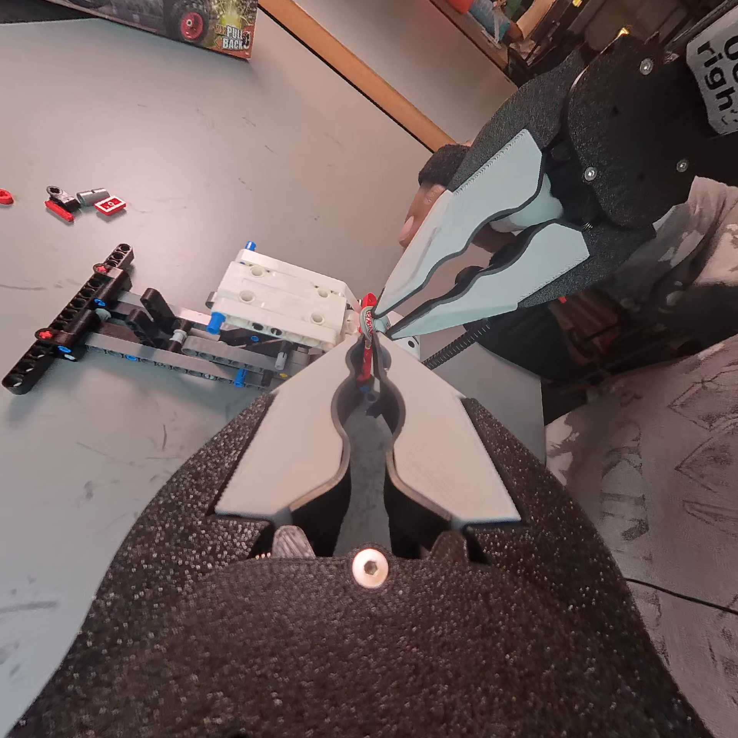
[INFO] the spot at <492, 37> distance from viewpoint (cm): 222.1
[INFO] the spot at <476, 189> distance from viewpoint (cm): 13.8
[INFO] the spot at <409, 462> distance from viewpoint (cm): 7.5
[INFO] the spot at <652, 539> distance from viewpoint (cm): 20.7
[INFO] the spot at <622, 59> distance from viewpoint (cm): 12.6
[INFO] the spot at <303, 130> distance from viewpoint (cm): 37.9
